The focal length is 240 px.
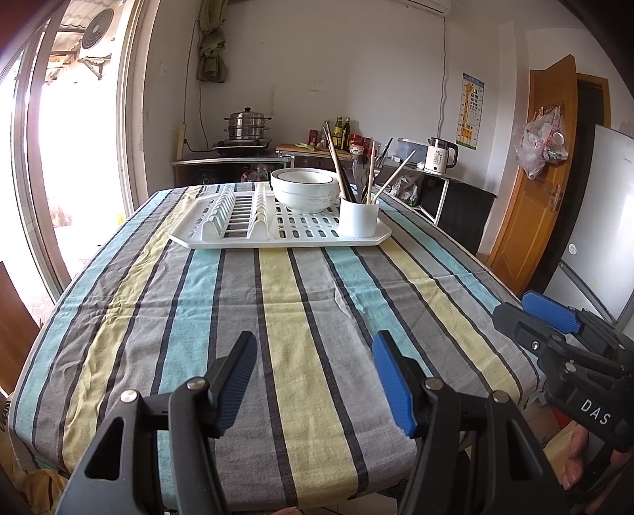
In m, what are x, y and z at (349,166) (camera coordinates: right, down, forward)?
(0.254, -0.751, 1.597)

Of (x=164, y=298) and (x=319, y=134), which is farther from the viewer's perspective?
(x=319, y=134)

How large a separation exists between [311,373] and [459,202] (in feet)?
6.51

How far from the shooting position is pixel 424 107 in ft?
4.65

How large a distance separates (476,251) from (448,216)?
0.51m

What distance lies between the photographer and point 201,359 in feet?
0.64

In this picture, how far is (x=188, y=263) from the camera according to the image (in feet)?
1.04

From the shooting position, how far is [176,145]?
1153mm

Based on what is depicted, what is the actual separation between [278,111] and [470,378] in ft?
6.05

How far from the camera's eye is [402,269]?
1.178 ft

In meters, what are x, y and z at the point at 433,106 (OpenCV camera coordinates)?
(0.940, -1.294, 1.405)

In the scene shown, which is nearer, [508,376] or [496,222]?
[508,376]

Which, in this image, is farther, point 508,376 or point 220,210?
point 220,210

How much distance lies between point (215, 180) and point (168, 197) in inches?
37.49

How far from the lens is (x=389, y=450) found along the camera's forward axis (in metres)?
0.14

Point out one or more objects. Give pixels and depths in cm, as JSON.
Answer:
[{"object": "white dish rack", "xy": [277, 228], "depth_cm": 42.2}, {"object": "white utensil cup", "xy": [359, 218], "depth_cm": 38.9}, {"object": "striped tablecloth", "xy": [301, 317], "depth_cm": 25.6}]

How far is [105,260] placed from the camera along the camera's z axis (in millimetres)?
303

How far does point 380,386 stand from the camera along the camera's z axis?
19.0cm
